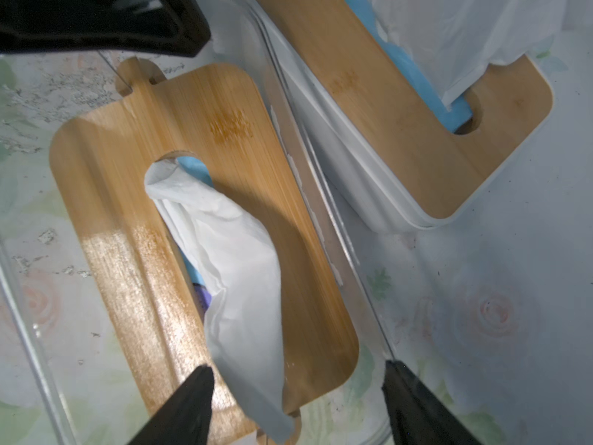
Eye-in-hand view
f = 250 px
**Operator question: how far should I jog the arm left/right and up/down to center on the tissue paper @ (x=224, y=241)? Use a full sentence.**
The in-plane displacement between the gripper axis and the tissue paper @ (x=224, y=241) amounts to 1.3in to the left and 1.3in up.

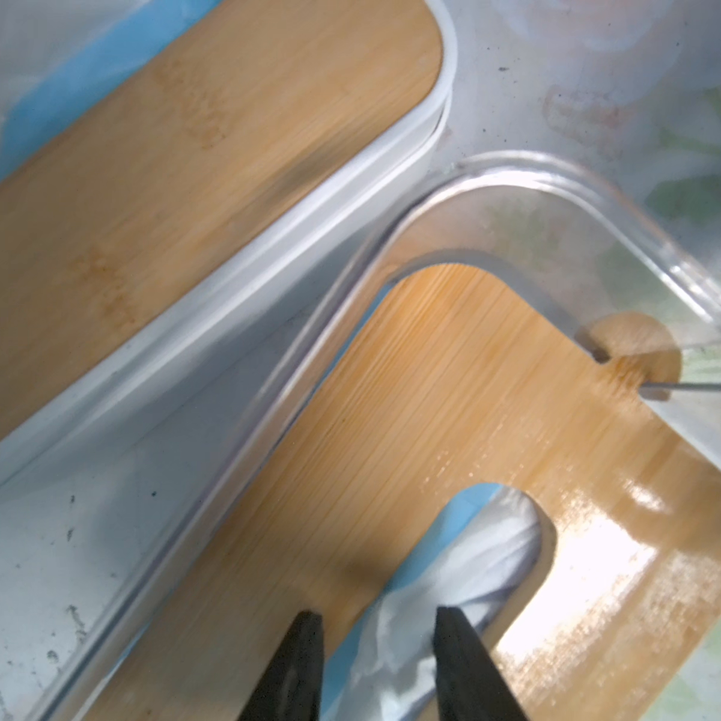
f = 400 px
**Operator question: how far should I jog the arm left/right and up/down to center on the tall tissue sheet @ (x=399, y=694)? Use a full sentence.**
The in-plane displacement between the gripper axis and the tall tissue sheet @ (x=399, y=694) amounts to 0.2in to the right and 0.8in down.

